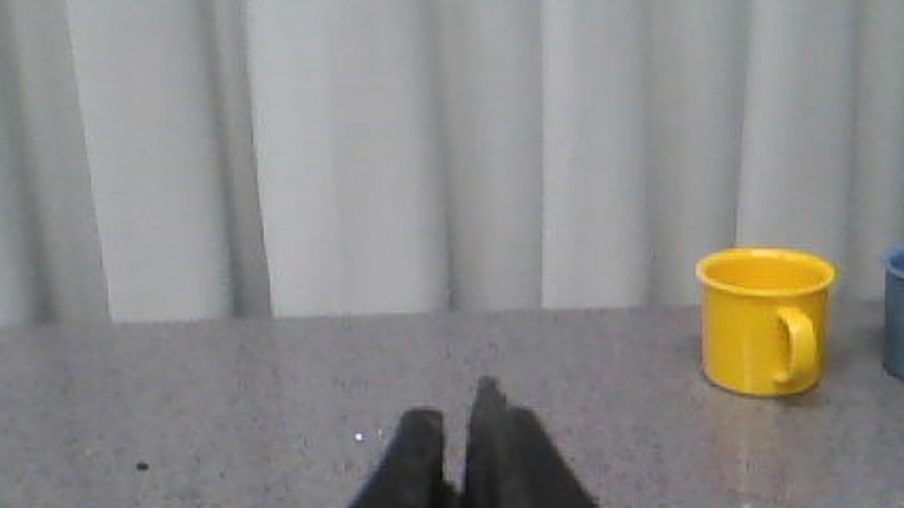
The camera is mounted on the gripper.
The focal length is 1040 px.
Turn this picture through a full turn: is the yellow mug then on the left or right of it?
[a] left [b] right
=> b
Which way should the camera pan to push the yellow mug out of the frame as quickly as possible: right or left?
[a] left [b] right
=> a
